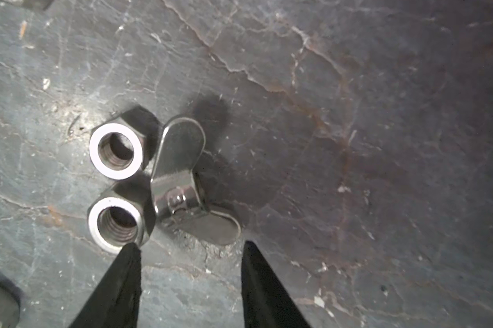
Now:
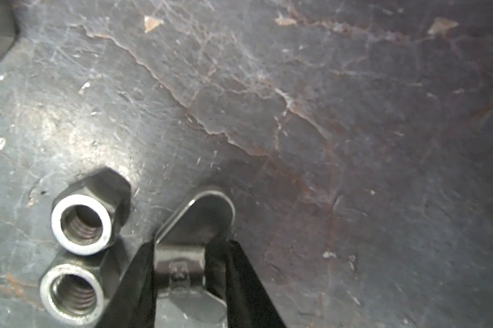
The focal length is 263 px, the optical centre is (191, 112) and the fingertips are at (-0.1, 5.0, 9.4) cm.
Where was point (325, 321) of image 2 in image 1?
[340, 256]
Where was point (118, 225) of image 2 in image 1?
[147, 157]
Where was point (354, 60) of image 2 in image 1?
out of view
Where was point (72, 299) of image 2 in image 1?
[109, 229]
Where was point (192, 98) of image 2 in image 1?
[215, 38]
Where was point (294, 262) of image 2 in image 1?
[309, 196]
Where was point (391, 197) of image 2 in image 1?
[405, 132]
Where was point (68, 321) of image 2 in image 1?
[108, 249]
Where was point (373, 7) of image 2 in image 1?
out of view
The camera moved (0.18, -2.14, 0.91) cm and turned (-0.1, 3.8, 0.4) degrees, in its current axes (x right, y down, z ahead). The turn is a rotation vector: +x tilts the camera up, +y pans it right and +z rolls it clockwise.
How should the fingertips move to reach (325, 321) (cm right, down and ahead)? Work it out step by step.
In image 1: (340, 256)
Lens distortion: small
With the camera's turn undone = (340, 256) rotated by (0.1, -3.8, -0.4) degrees = (319, 250)
Disparity in y = 250 - 321 = -71 px
Pixels from centre = 250 - 112 = 138 px
Depth = (focal length * move down - pixels from centre * move ahead) / disparity = (263 * (-2.14) - 138 * 0.91) / (-71) = (-562.82 - 125.58) / (-71) = -688.4 / (-71) = 9.7 cm
Right of the camera: about 5.0 cm
Down from the camera: about 7.3 cm
Offset = (right, down, depth) - fingertips = (5.0, 7.3, 9.7) - (-0.1, 5.0, 9.4) = (5.1, 2.3, 0.3) cm
Between the fingers? no
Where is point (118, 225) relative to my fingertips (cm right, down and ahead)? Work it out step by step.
In image 1: (147, 157)
Lens distortion: small
With the camera's turn undone = (147, 157) rotated by (0.1, -3.8, -0.4) degrees = (129, 157)
Disparity in y = 157 - 225 = -68 px
Pixels from centre = 157 - 112 = 45 px
Depth = (focal length * move down - pixels from centre * move ahead) / disparity = (263 * (-2.14) - 45 * 0.91) / (-68) = (-562.82 - 40.95) / (-68) = -603.77 / (-68) = 8.9 cm
Right of the camera: about -2.4 cm
Down from the camera: about 3.6 cm
Offset = (right, down, depth) - fingertips = (-2.4, 3.6, 8.9) - (-0.1, 5.0, 9.4) = (-2.3, -1.4, -0.5) cm
Between the fingers? maybe
